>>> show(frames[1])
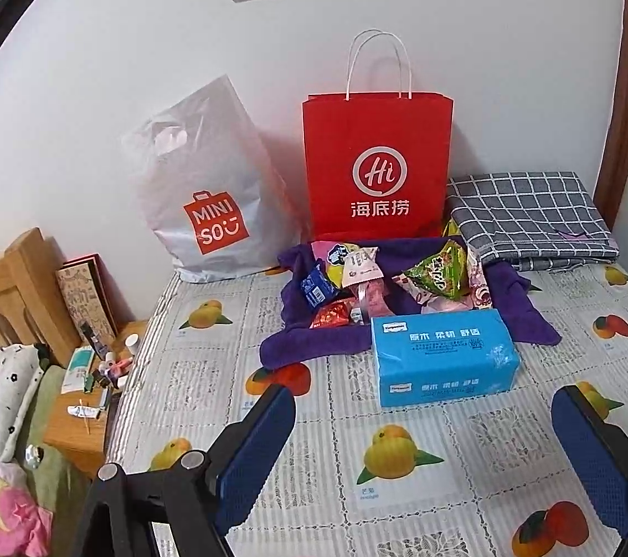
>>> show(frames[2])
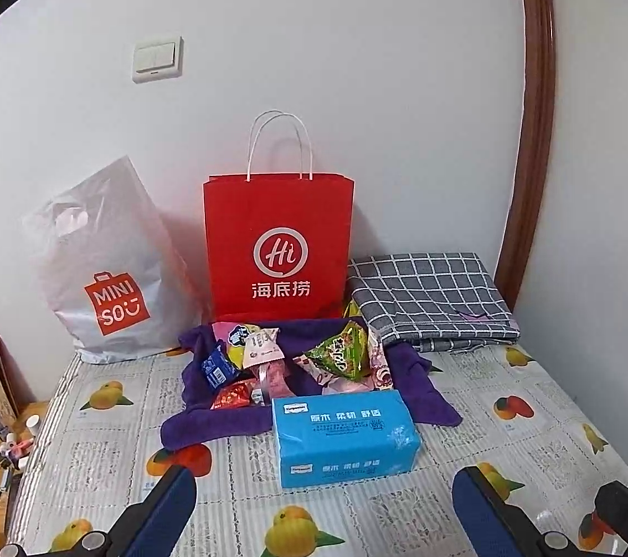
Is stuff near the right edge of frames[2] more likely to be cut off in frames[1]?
yes
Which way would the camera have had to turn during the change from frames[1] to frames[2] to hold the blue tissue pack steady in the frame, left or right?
left
